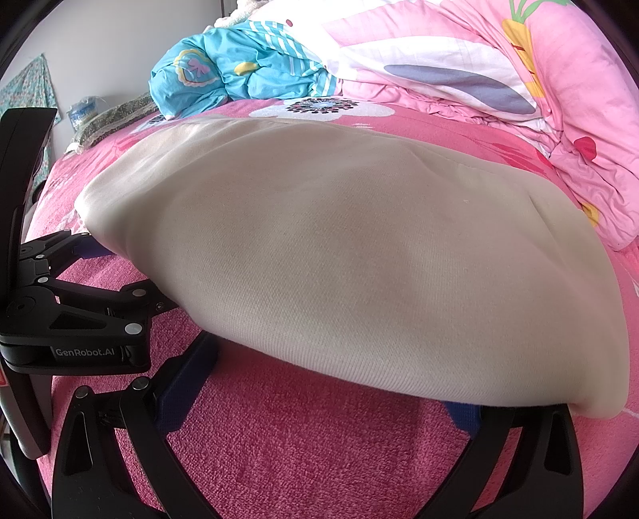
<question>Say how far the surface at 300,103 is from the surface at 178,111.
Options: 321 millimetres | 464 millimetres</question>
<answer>321 millimetres</answer>
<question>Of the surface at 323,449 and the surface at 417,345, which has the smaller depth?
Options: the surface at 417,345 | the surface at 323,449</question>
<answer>the surface at 417,345</answer>
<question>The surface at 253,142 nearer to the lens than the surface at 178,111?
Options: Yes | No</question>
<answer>Yes</answer>
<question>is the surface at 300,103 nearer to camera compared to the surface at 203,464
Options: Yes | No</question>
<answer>No</answer>
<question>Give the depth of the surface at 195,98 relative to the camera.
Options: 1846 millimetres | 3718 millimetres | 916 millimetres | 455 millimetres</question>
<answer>455 millimetres</answer>
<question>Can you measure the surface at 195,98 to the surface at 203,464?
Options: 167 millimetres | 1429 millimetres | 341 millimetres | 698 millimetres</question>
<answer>698 millimetres</answer>
